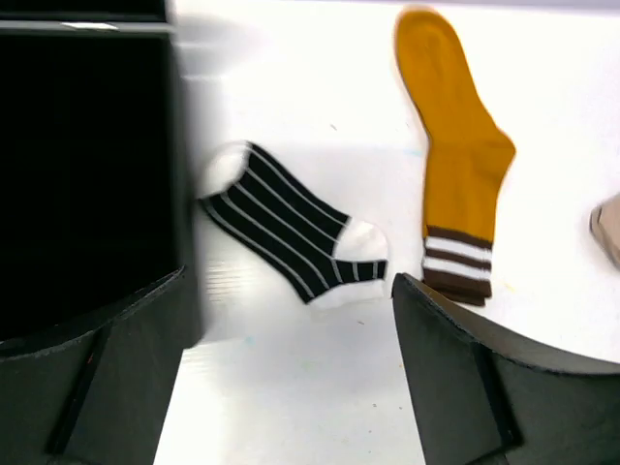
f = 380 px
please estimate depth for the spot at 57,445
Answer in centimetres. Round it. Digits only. 7
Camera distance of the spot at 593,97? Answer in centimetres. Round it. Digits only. 45
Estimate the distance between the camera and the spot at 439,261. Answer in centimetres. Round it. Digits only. 37
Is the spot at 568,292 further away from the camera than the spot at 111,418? Yes
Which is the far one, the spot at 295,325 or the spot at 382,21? spot at 382,21
